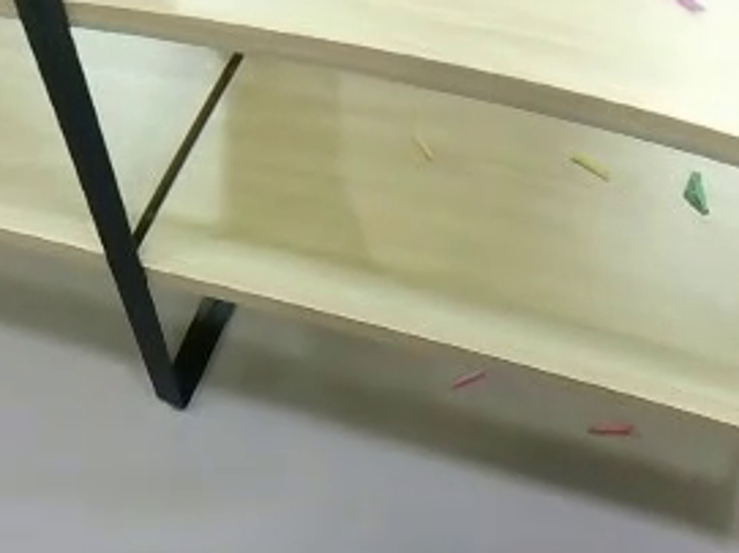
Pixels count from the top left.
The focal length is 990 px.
> Estimate the camera's range to the spot at pixel column 421, row 548. Reply in plain English.
The camera sees the spot at pixel column 421, row 548 at a depth of 59.2cm.
> Estimate the camera's range to the spot at pixel column 159, row 437. Reply in plain English.
The camera sees the spot at pixel column 159, row 437 at a depth of 63.5cm.
> Estimate the camera's range to the spot at pixel column 284, row 251. Reply in plain English.
The camera sees the spot at pixel column 284, row 251 at a depth of 52.0cm.
> Estimate the camera's range to the spot at pixel column 366, row 126. Reply in plain English.
The camera sees the spot at pixel column 366, row 126 at a depth of 57.6cm.
> Estimate the camera's range to the spot at pixel column 680, row 295. Reply in plain English.
The camera sees the spot at pixel column 680, row 295 at a depth of 50.7cm.
> Estimate the camera's range to the spot at pixel column 486, row 508. Reply in plain English.
The camera sees the spot at pixel column 486, row 508 at a depth of 60.8cm.
> From the camera, how far is the spot at pixel column 173, row 311? Reply in plain English.
The image puts the spot at pixel column 173, row 311 at a depth of 69.4cm.
> how far away is the spot at pixel column 284, row 251 from the spot at pixel column 421, row 548
Reply in plain English.
The spot at pixel column 421, row 548 and the spot at pixel column 284, row 251 are 20.9cm apart.
